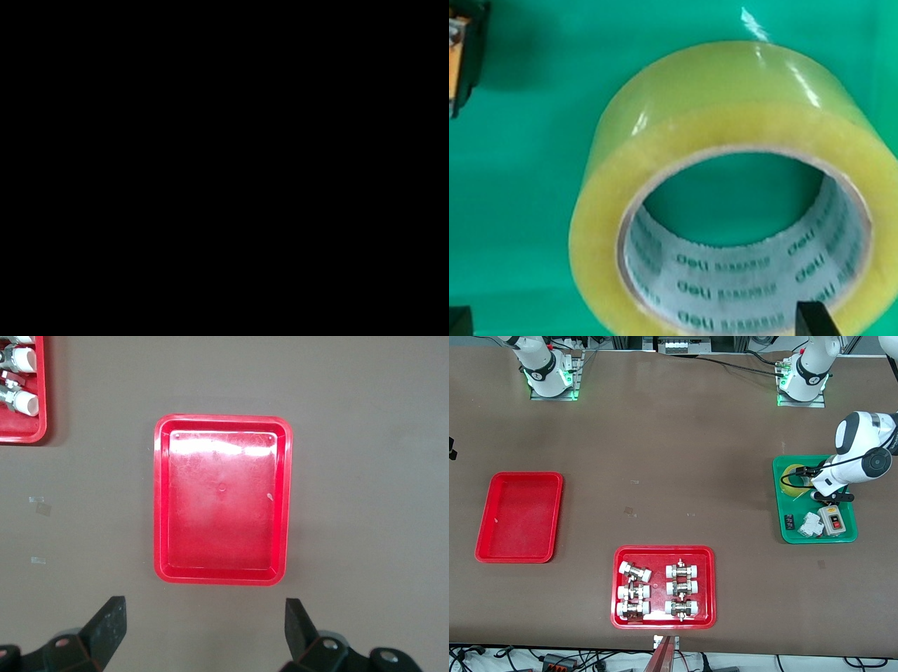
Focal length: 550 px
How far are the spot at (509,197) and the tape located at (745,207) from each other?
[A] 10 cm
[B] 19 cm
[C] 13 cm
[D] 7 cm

[A] 10 cm

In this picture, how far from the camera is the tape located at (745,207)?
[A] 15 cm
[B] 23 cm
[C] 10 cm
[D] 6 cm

[B] 23 cm

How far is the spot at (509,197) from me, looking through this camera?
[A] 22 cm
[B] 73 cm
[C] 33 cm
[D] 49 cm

[A] 22 cm

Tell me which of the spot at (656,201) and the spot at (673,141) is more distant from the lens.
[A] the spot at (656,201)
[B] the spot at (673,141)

[A] the spot at (656,201)

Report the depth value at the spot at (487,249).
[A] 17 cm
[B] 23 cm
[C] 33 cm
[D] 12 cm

[B] 23 cm

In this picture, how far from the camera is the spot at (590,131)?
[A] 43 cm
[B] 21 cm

[B] 21 cm

